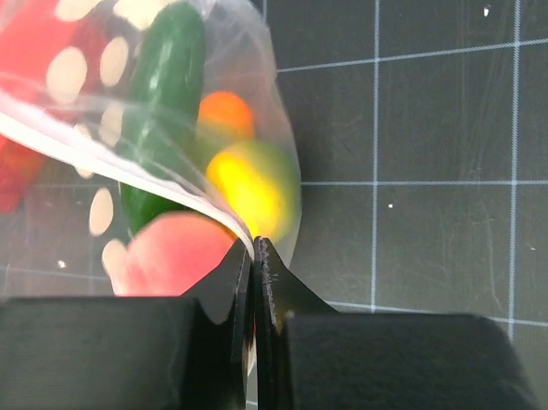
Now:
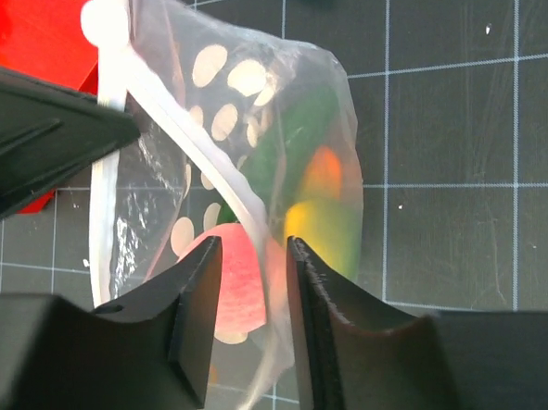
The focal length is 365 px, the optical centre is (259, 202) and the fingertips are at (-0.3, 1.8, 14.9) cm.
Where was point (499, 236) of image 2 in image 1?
[495, 237]
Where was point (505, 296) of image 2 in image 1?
[501, 301]
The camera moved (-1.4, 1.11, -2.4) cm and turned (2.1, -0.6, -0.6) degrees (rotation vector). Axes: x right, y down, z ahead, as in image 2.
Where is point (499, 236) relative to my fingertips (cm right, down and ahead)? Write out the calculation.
Match in image 1: (495, 237)
Lens distortion: small
Corrected for the turn = (495, 237) rotated by (-2.1, 0.6, 0.6) degrees = (501, 253)
Parallax in y = 253 - 236 = 17 px
Pixels from centre = 253 - 202 = 51 px
Depth = (focal length × move down - pixels from centre × move ahead) / parallax = (365 × 1.11 - 51 × (-2.4)) / 17 = (405.15 - (-122.4)) / 17 = 527.55 / 17 = 31.0 cm
Right of the camera ≈ 20.7 cm
Down from the camera ≈ 3.0 cm
Offset = (right, down, depth) - fingertips = (20.7, 3.0, 31.0) - (-0.3, 1.8, 14.9) = (21.0, 1.2, 16.1) cm
Would closing now pinch that exact spot? no
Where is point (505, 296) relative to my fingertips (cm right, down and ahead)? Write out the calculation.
Match in image 1: (501, 301)
Lens distortion: small
Corrected for the turn = (501, 301) rotated by (-2.1, 0.6, 0.6) degrees = (508, 319)
Parallax in y = 319 - 296 = 23 px
Pixels from centre = 319 - 202 = 117 px
Depth = (focal length × move down - pixels from centre × move ahead) / parallax = (365 × 1.11 - 117 × (-2.4)) / 23 = (405.15 - (-280.8)) / 23 = 685.95 / 23 = 29.8 cm
Right of the camera ≈ 20.5 cm
Down from the camera ≈ 7.8 cm
Offset = (right, down, depth) - fingertips = (20.5, 7.8, 29.8) - (-0.3, 1.8, 14.9) = (20.8, 6.0, 14.9) cm
Would closing now pinch that exact spot? no
